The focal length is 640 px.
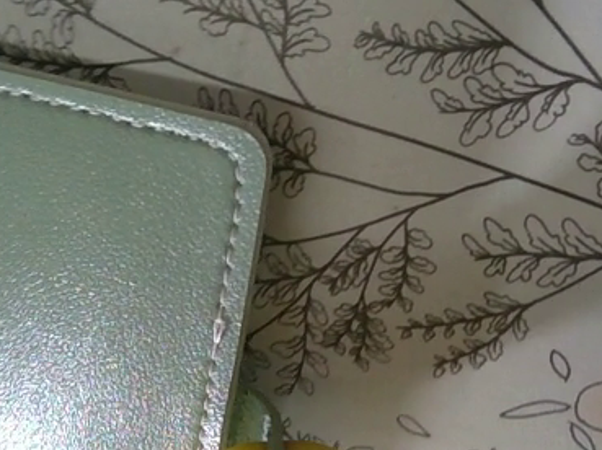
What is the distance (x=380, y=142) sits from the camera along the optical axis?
8.4 cm

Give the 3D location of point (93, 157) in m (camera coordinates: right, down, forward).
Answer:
(-0.027, -0.009, 0.083)

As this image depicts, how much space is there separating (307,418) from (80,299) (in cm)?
4.1

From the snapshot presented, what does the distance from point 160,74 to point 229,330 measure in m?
0.037

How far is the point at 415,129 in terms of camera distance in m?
0.083

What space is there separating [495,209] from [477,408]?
1.24 inches

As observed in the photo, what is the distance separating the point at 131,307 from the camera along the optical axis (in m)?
0.089

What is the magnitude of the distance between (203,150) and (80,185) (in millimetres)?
18

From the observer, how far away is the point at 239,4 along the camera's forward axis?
0.082 meters

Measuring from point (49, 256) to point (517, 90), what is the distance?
0.066 meters

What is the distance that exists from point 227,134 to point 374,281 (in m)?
0.030

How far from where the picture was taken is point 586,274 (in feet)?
0.277

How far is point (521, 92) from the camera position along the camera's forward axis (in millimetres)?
78

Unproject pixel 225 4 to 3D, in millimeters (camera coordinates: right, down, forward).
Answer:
(-10, -29, 82)

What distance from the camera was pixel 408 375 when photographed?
0.315 feet

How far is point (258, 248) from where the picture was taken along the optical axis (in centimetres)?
8.7

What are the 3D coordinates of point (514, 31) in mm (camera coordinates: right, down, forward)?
(25, -23, 76)

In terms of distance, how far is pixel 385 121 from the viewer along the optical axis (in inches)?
3.27
